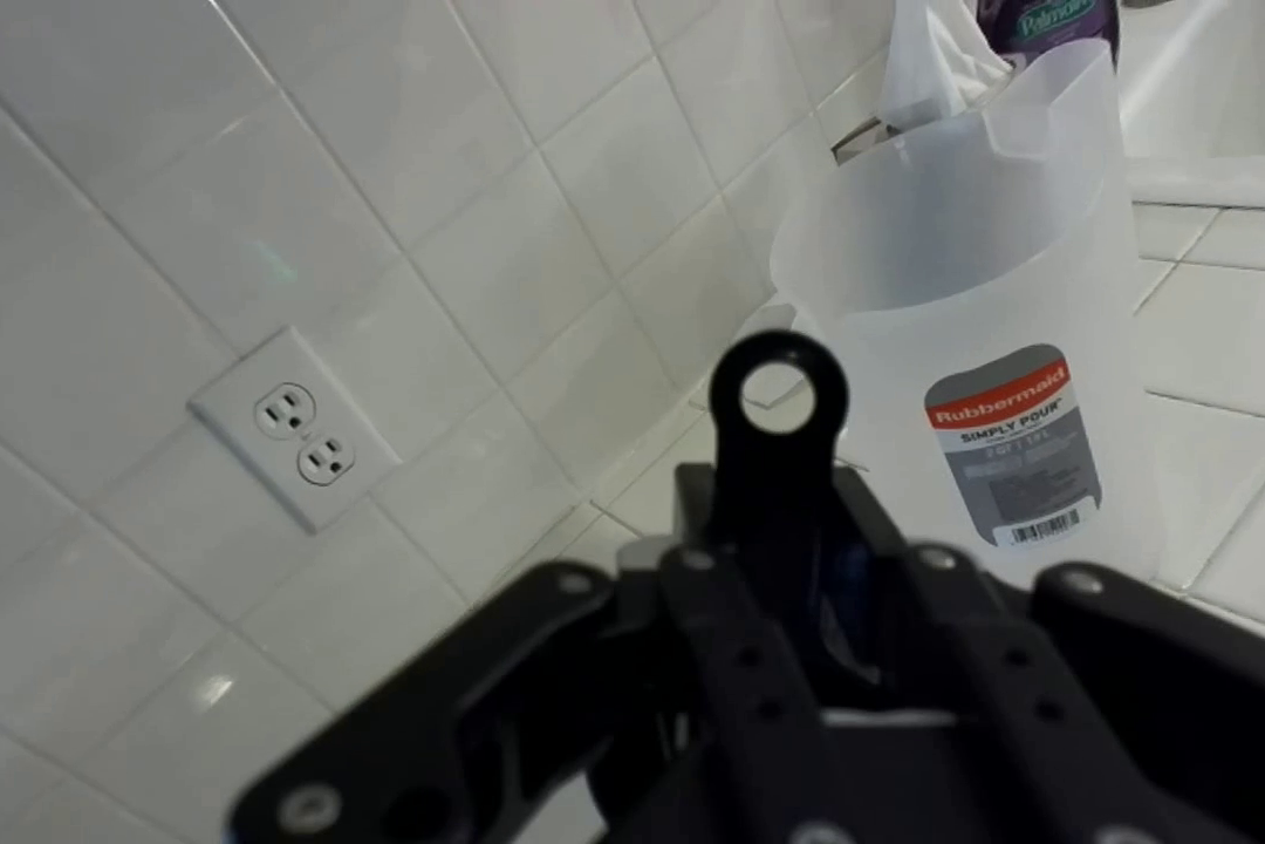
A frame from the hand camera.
Q1. Would the wall outlet go between two walls 3.7 centimetres apart? Answer yes or no.
A1. no

Q2. Measure longest side of the wall outlet. Answer in centimetres. Just the number.
A2. 11.2

